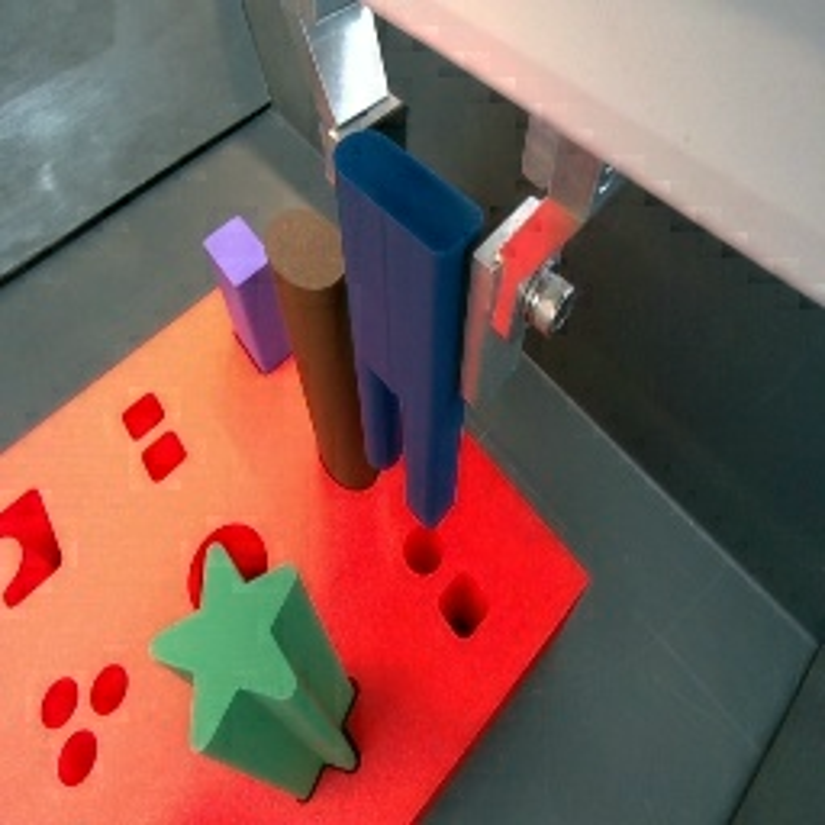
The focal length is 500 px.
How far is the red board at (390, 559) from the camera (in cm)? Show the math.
True size ≈ 23.3 cm
Edges: (59, 559), (572, 559)
Size in pixels = 572 - 59 = 513 px
Depth = focal length × true size / size in pixels = 500 × 23.3 / 513 = 22.7 cm
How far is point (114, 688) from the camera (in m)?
0.21
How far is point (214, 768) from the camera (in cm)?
19.1
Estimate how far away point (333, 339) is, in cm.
17.2
